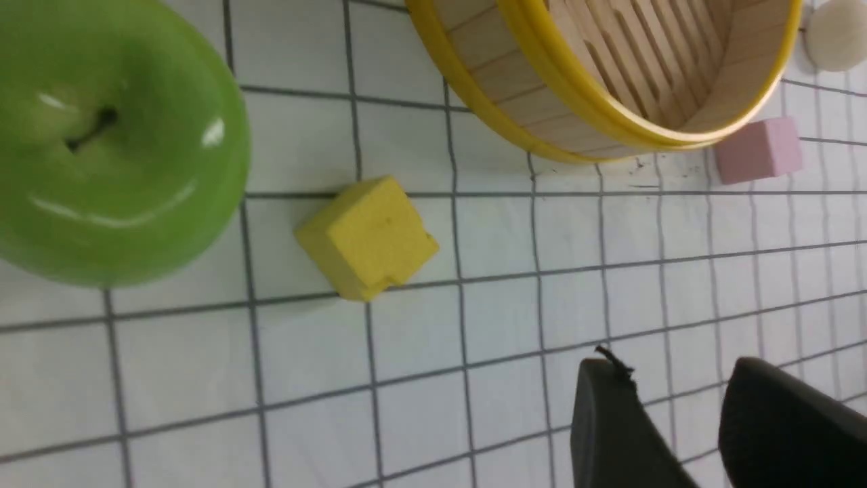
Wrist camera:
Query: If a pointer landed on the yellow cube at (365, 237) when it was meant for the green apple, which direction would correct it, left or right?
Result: left
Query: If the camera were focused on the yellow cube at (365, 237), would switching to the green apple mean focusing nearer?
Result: yes
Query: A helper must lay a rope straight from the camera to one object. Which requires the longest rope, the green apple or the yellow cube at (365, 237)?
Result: the yellow cube
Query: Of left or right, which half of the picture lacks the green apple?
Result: right
